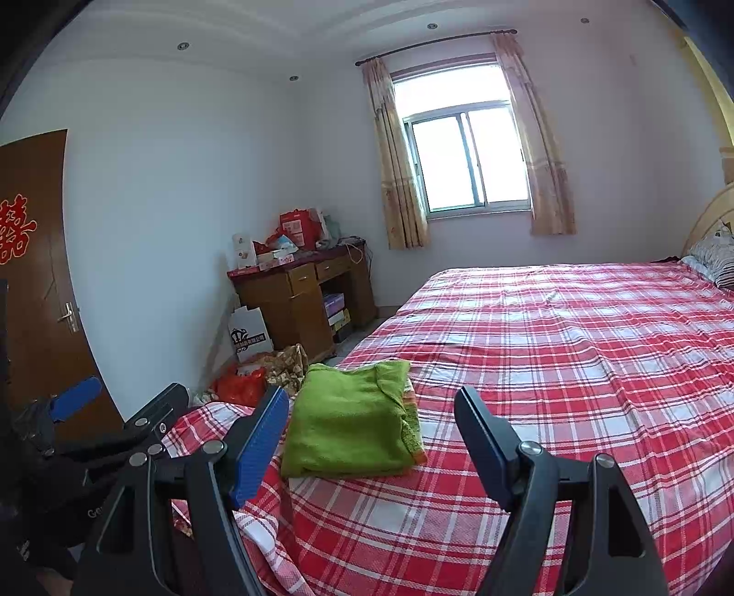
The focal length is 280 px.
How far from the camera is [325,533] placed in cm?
25.2

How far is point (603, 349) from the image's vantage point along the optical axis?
473 mm

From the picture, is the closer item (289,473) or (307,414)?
(289,473)

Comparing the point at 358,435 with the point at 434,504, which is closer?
the point at 434,504

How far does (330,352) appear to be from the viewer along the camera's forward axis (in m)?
2.011

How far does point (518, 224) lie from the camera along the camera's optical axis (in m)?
1.937

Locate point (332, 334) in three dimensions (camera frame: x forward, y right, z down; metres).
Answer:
(2.184, -0.297, 0.146)

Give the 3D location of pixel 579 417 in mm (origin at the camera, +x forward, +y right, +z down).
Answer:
(329, 323, 159)

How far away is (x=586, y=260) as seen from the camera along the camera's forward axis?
1728 millimetres

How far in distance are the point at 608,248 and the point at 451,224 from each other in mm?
1367

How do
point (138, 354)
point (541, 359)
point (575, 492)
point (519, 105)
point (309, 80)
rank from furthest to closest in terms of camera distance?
point (309, 80) > point (519, 105) > point (138, 354) > point (541, 359) > point (575, 492)

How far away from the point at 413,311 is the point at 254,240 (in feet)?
5.314

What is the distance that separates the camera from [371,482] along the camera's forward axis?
1.037 ft

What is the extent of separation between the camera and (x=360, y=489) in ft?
1.008

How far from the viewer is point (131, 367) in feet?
3.837

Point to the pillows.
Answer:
(711, 257)

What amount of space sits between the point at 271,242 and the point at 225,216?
1.538 ft

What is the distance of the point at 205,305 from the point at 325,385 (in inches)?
62.78
